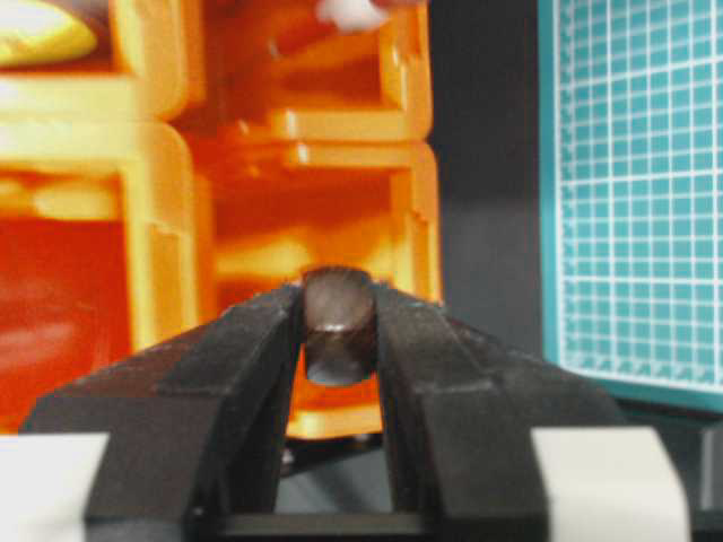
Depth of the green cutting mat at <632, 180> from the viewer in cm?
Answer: 35.5
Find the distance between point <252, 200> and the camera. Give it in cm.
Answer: 34.9
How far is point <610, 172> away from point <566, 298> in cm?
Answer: 7.0
